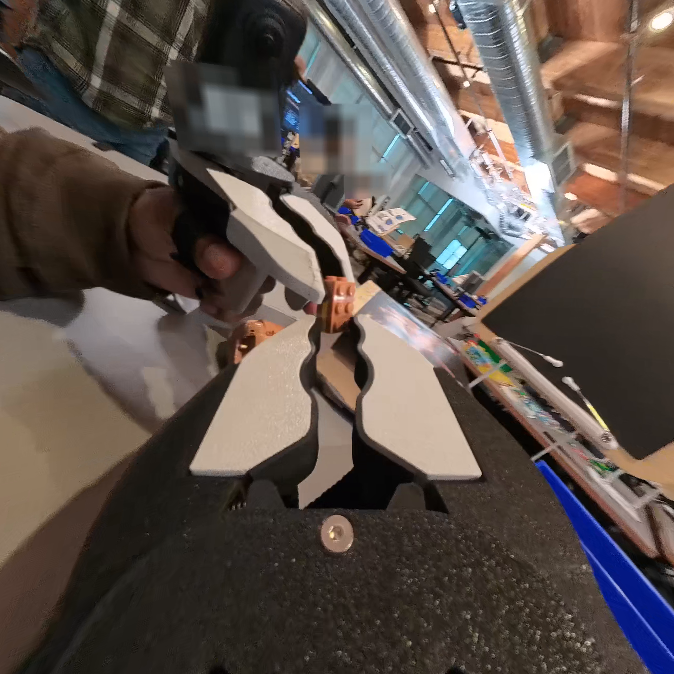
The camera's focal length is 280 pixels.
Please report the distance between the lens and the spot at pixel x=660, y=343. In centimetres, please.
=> Roughly 40.2 cm.
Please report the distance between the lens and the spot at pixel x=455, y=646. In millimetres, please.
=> Maybe 39 mm.
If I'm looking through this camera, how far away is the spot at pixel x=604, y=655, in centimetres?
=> 4.1 cm or so.
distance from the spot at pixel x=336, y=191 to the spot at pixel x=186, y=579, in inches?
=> The distance is about 86.6 in.
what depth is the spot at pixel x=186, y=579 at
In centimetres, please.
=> Estimated at 4.4 cm.
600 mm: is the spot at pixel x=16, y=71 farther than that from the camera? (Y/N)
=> N
